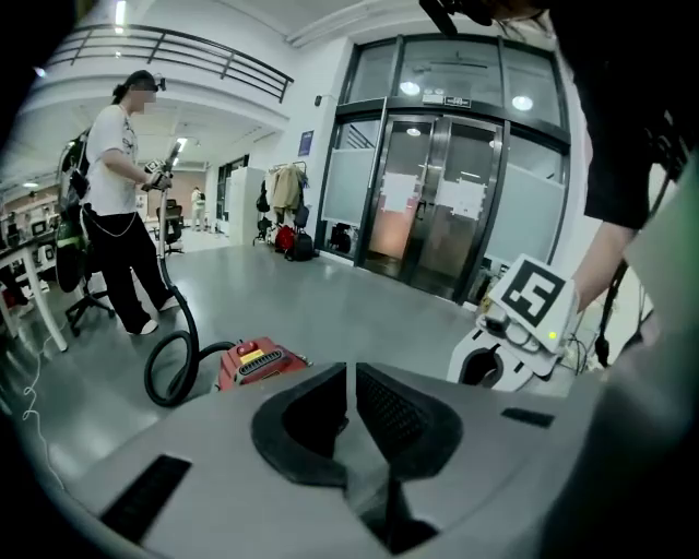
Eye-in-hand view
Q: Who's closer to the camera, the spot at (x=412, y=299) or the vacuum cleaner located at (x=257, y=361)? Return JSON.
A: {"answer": "vacuum cleaner located at (x=257, y=361)"}
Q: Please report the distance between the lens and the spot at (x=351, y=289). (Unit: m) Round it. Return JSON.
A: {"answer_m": 1.9}
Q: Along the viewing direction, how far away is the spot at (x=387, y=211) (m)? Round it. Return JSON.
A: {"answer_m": 2.3}
